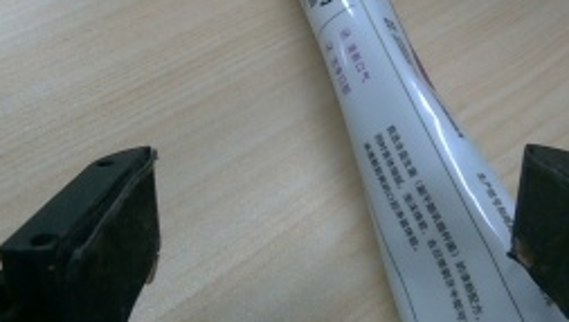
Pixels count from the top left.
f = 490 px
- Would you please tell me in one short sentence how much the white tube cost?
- I'm sorry, but the photo doesn't show what the tube cost.
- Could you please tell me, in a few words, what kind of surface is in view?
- A light wood-grain surface
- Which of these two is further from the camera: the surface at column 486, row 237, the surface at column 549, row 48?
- The surface at column 549, row 48
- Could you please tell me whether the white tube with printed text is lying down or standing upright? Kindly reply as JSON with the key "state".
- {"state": "lying down"}
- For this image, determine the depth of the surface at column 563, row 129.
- Roughly 16.8 cm
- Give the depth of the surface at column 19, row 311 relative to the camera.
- Roughly 6.5 cm
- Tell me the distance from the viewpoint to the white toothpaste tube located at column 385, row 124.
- Roughly 13.5 cm
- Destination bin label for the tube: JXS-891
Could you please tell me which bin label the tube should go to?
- Bin JXS-891
